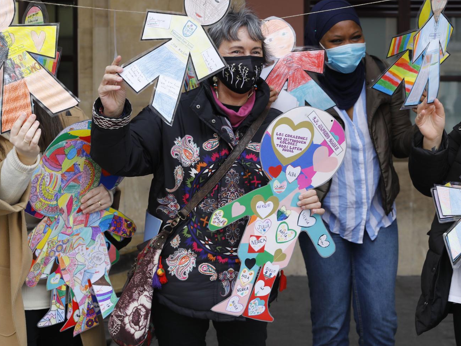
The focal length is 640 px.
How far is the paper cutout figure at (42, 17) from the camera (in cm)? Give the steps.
Edge pixels: (28, 3), (56, 75)
True size ≈ 28.8 cm
Apparent size = sqrt((56 - 28)^2 + (75 - 3)^2) = 77 px
Distance = focal length * true size / apparent size = 640 * 28.8 / 77 = 239.4 cm
